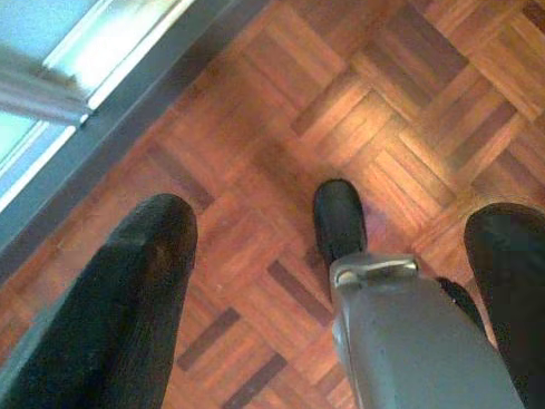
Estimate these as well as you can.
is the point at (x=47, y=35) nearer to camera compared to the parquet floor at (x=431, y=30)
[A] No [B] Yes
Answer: B
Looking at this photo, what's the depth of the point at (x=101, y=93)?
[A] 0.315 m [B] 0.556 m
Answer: B
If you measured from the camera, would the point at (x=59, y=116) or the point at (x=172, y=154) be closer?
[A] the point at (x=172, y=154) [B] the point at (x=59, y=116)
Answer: B
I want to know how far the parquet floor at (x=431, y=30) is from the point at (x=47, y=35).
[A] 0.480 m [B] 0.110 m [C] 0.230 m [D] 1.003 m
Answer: A
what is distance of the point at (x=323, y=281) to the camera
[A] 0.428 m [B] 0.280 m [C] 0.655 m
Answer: C
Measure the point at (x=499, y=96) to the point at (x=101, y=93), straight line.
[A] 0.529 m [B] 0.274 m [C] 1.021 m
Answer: A
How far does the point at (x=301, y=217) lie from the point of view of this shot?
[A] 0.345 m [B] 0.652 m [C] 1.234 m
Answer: B
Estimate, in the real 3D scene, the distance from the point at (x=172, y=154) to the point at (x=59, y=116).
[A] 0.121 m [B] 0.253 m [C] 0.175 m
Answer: C
